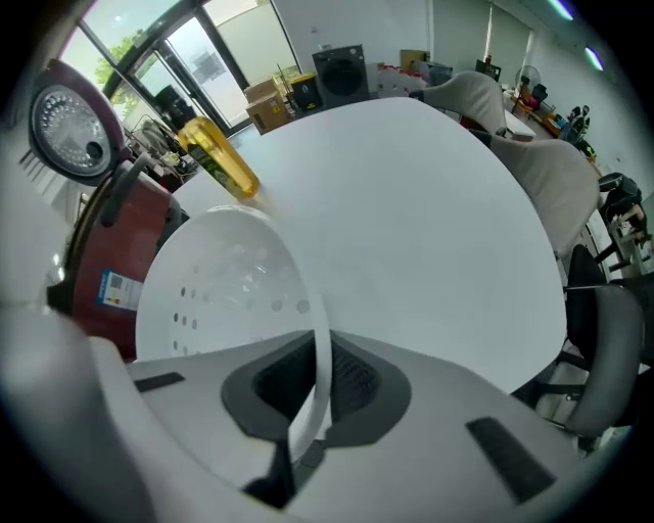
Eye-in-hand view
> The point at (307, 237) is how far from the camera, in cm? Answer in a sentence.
Looking through the camera, the point at (307, 237) is about 18.4 cm away.
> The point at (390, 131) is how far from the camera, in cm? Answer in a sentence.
Looking through the camera, the point at (390, 131) is about 22.0 cm away.
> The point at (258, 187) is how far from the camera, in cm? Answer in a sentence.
Looking through the camera, the point at (258, 187) is about 24.6 cm away.
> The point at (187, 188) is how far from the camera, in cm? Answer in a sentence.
Looking through the camera, the point at (187, 188) is about 34.3 cm away.
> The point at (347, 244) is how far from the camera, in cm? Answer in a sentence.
Looking through the camera, the point at (347, 244) is about 16.8 cm away.
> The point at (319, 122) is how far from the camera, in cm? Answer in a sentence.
Looking through the camera, the point at (319, 122) is about 28.7 cm away.
